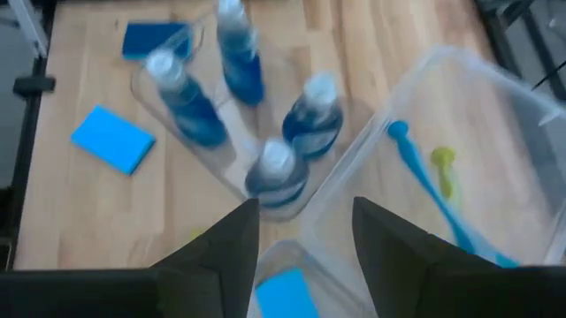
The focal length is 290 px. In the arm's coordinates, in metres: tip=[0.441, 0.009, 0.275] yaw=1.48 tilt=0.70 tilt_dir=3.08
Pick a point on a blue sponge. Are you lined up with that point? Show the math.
Blue sponge: at (107, 136)
Spot straight below the gripper: (293, 246)
Gap right in the image: about -0.265 m
Gap up in the image: about 0.149 m
Image right, in the arm's axes = (cos(yaw), sin(yaw)) = (cos(1.48), sin(1.48)) = (0.091, 0.996)
Image up, in the arm's axes = (-sin(yaw), cos(yaw)) = (-0.996, 0.091)
Move = gap right * image right + gap up * image up = -0.265 * (0.091, 0.996) + 0.149 * (-0.996, 0.091) = (-0.173, -0.250) m
Goal = tip + move = (0.441, 0.009) + (-0.173, -0.250) = (0.268, -0.241) m
Distance to move = sqrt((-0.173)^2 + (-0.250)^2) = 0.304 m
Lined up (within 0.02 m)? 0.304 >= 0.02, so no
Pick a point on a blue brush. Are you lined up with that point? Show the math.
Blue brush: at (472, 242)
Spot straight below the gripper: (293, 246)
Gap right in the image: about 0.150 m
Gap up in the image: about -0.003 m
Image right, in the arm's axes = (cos(yaw), sin(yaw)) = (cos(1.48), sin(1.48)) = (0.091, 0.996)
Image up, in the arm's axes = (-sin(yaw), cos(yaw)) = (-0.996, 0.091)
Move = gap right * image right + gap up * image up = 0.150 * (0.091, 0.996) + (-0.003) * (-0.996, 0.091) = (0.017, 0.149) m
Goal = tip + move = (0.441, 0.009) + (0.017, 0.149) = (0.458, 0.158) m
Distance to move = sqrt(0.017^2 + 0.149^2) = 0.150 m
Lined up (within 0.02 m)? 0.150 >= 0.02, so no
